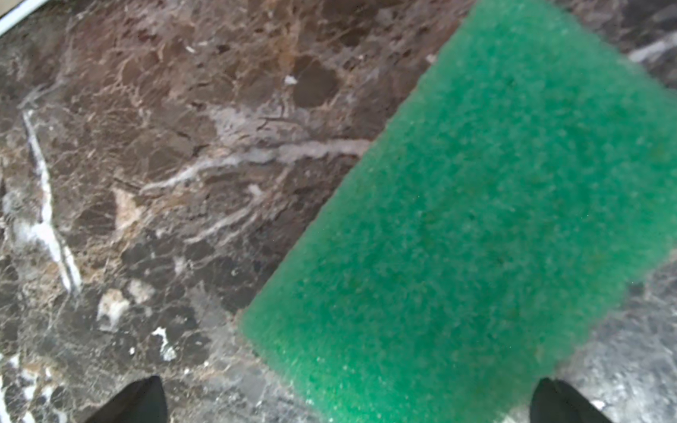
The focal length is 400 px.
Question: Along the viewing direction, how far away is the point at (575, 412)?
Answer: Approx. 3 inches

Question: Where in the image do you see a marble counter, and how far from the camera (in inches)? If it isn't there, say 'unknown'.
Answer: (89, 205), 6 inches

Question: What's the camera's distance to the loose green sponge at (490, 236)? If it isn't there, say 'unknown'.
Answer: Approx. 4 inches

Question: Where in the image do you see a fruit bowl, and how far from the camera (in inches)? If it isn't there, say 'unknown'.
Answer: unknown

